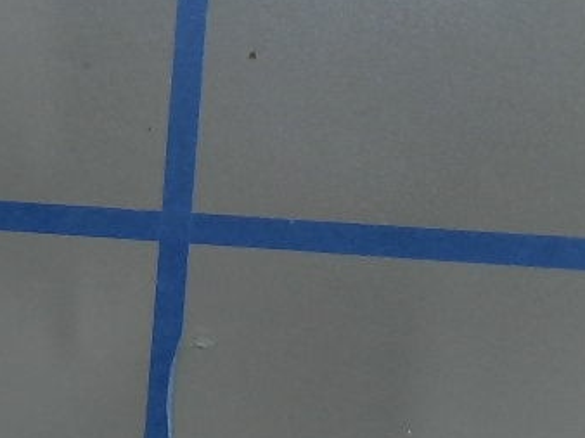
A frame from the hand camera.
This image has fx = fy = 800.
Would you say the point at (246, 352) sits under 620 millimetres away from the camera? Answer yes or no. Yes
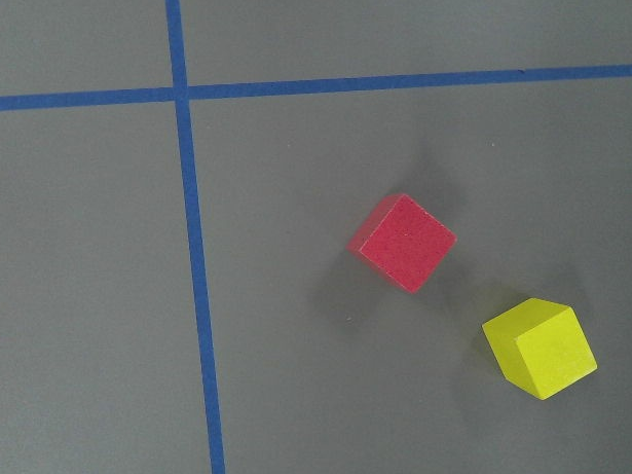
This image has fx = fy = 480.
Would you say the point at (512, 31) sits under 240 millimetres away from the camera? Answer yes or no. No
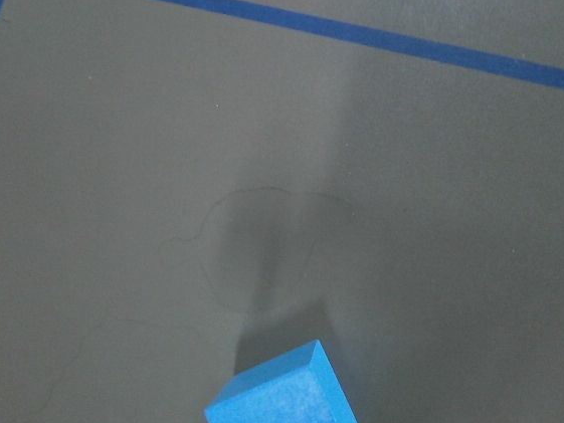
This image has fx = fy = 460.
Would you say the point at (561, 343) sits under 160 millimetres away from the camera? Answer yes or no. No
